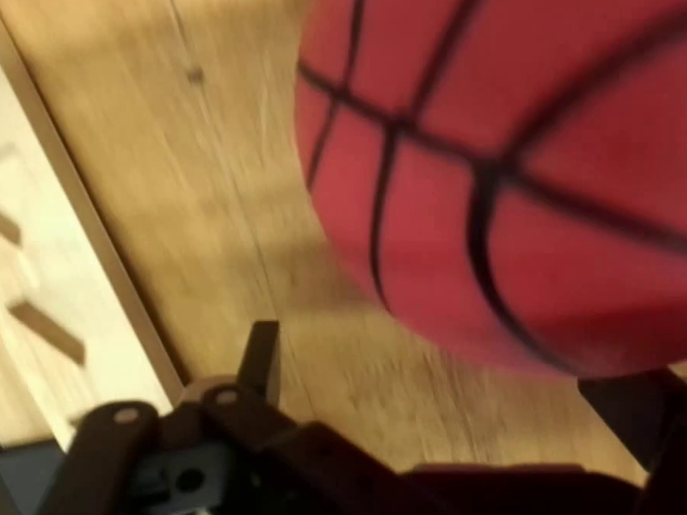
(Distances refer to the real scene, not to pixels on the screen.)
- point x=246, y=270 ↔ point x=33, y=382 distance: 9.3 cm
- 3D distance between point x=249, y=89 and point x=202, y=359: 10.8 cm
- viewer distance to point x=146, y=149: 20.5 cm
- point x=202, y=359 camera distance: 22.8 cm
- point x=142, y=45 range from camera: 19.4 cm
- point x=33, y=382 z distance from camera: 21.2 cm
